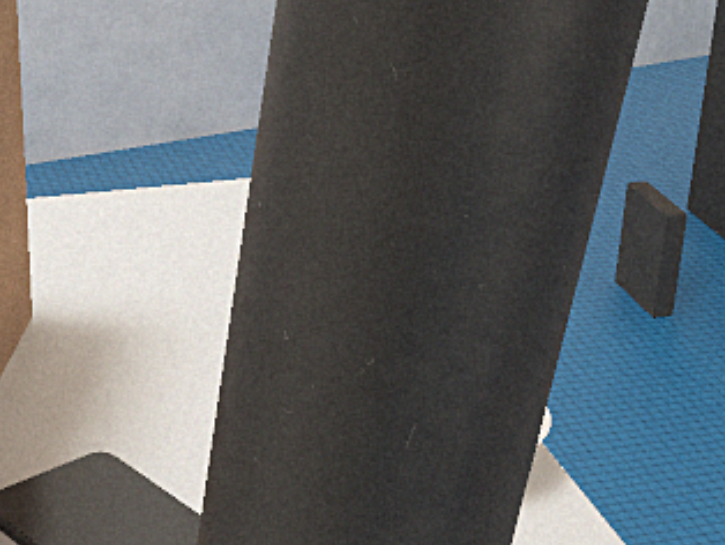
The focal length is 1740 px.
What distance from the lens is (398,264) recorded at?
0.330 m

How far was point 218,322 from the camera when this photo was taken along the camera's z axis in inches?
39.59

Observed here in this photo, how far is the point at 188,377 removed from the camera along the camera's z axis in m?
0.945

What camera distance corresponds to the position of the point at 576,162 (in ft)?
1.089

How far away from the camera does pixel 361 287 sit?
13.19 inches

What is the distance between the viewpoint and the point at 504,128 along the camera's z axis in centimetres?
32.0

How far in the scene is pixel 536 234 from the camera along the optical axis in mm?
335
